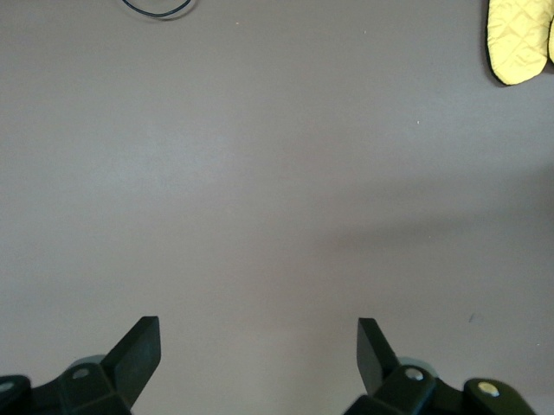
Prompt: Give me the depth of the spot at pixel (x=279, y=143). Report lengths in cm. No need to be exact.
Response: About 59 centimeters

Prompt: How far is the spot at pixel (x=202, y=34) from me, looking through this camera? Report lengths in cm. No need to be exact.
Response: About 58 centimeters

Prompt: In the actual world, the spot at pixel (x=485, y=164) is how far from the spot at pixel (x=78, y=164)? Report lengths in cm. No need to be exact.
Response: About 73 centimeters

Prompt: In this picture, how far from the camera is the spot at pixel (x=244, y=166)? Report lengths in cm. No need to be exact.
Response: About 60 centimeters

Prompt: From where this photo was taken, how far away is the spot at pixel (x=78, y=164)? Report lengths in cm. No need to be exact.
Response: About 60 centimeters

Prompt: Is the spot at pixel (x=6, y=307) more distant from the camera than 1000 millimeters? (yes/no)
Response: No

